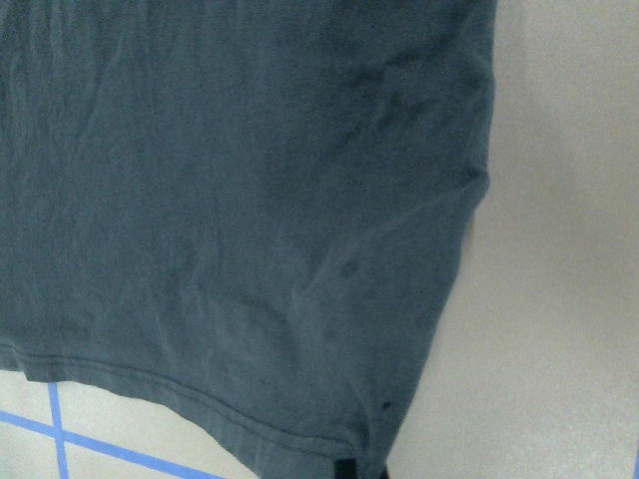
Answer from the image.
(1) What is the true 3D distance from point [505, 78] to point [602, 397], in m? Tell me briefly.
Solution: The estimated distance from point [602, 397] to point [505, 78] is 0.153 meters.
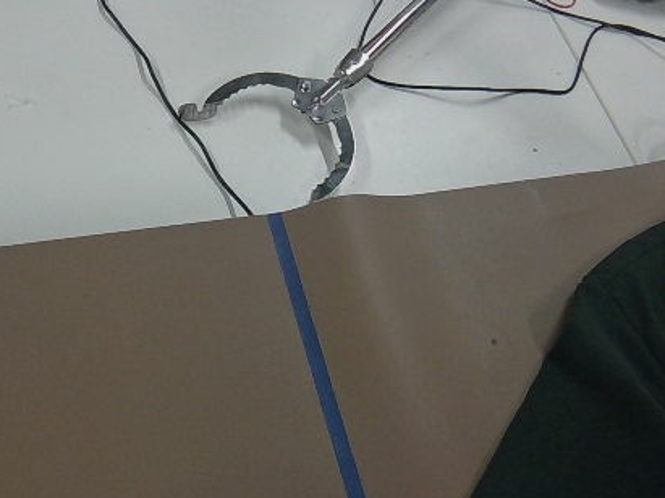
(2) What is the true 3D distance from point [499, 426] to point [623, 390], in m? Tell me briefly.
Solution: The estimated distance from point [623, 390] to point [499, 426] is 0.087 meters.
